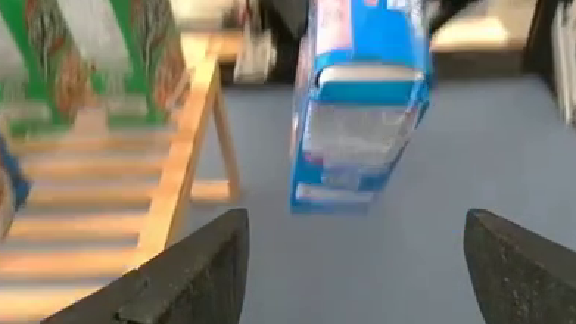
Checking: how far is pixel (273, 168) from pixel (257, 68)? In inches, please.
About 8 in, straight-line.

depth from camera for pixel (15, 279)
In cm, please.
Depth: 27 cm.

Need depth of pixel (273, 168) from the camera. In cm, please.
Roughly 57 cm from the viewpoint.

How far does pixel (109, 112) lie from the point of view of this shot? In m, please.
Around 0.35 m.

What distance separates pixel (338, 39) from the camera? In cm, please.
Pixel (338, 39) sits about 14 cm away.

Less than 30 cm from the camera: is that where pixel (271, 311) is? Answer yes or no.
No

